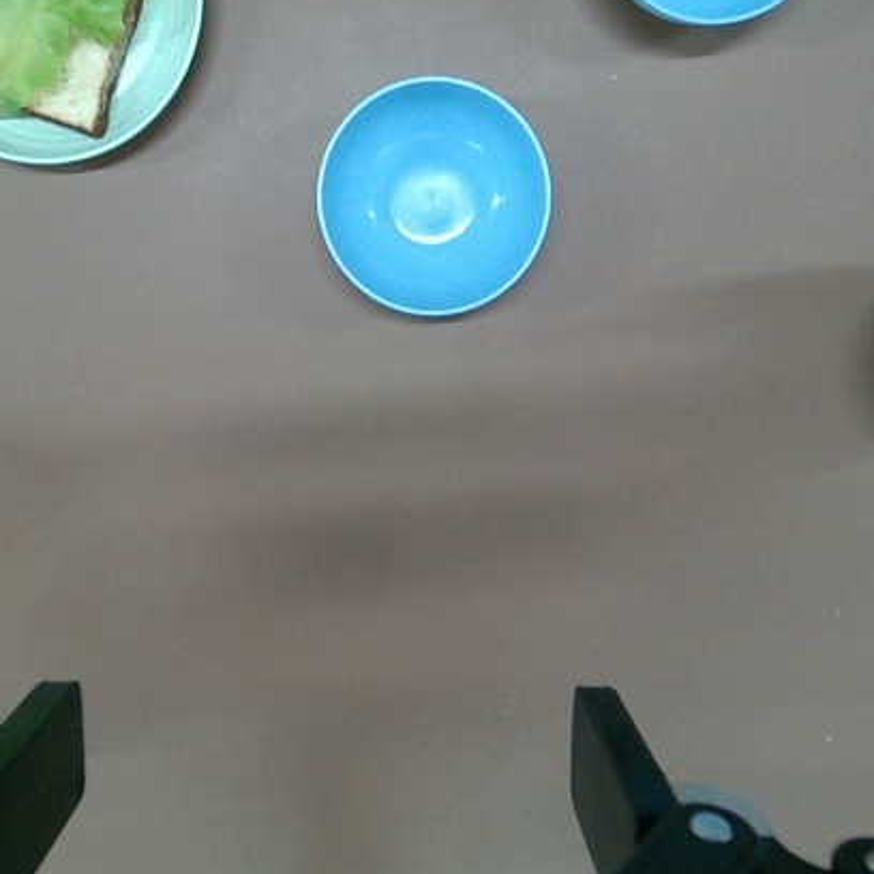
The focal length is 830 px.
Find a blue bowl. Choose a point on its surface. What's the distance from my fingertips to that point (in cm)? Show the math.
Where the fingertips would meet: pixel (331, 704), depth ≈ 16.4 cm
Blue bowl: pixel (431, 189), depth ≈ 50.8 cm
Forward = object depth − fingertip depth = 50.8 − 16.4 = 34.4 cm
Right of the fingertips ≈ 4.0 cm
Down from the fingertips ≈ -18.5 cm
Straight-line distance = √(forward² + right² + down²) = √(34.4² + 4.0² + (-18.5)²) = 39.3 cm
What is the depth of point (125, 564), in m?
0.569
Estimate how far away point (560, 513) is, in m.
0.558
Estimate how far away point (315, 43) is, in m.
0.506
